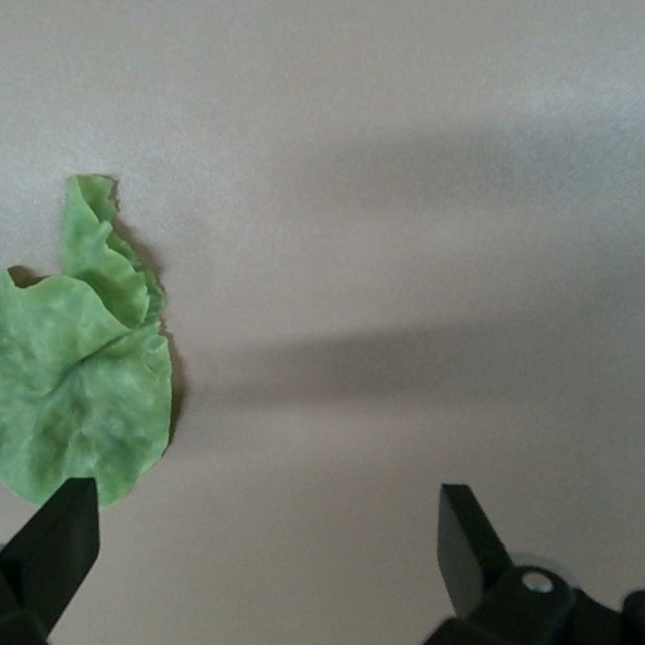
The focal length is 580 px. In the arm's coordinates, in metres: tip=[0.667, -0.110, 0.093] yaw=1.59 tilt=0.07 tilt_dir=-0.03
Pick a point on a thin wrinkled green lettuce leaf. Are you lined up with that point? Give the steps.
Thin wrinkled green lettuce leaf: pixel (60, 362)
Where the gripper would land: (284, 397)
Offset right in the image ≈ -0.093 m
Offset up in the image ≈ 0.023 m
Image right, in the arm's axes = (cos(yaw), sin(yaw)) = (cos(1.59), sin(1.59)) = (-0.019, 1.000)
Image up, in the arm's axes = (-sin(yaw), cos(yaw)) = (-1.000, -0.019)
Move = offset right · image right + offset up · image up = -0.093 · (-0.019, 1.000) + 0.023 · (-1.000, -0.019) = (-0.021, -0.093) m
Goal = tip + move = (0.667, -0.110) + (-0.021, -0.093) = (0.646, -0.203) m
Length of the move = √((-0.021)² + (-0.093)²) = 0.095 m
Lined up (within 0.02 m)? 0.095 ≥ 0.02, so no
